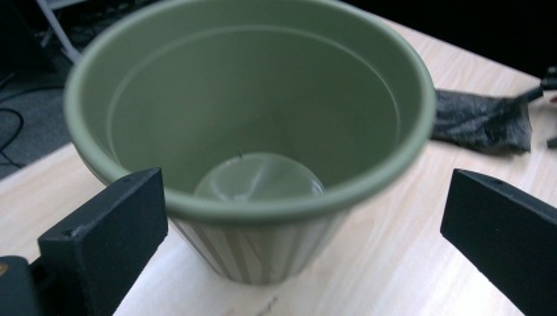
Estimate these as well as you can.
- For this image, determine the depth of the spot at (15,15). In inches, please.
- 48.2 in
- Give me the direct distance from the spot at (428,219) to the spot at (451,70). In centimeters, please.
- 33.1 cm
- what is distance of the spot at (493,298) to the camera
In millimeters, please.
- 283 mm
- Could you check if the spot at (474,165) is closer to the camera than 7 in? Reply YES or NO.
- NO
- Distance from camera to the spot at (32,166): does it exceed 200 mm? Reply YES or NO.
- YES
